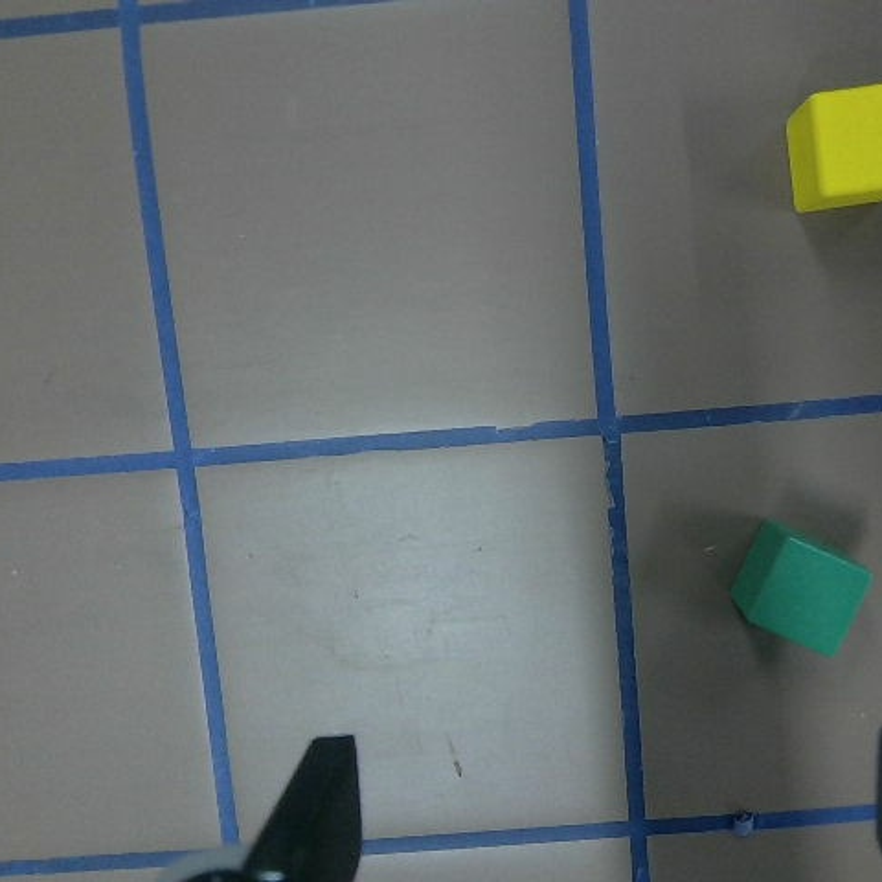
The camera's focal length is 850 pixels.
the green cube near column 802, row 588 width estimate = 65mm
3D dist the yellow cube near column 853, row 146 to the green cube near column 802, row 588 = 221mm
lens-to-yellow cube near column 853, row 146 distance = 413mm
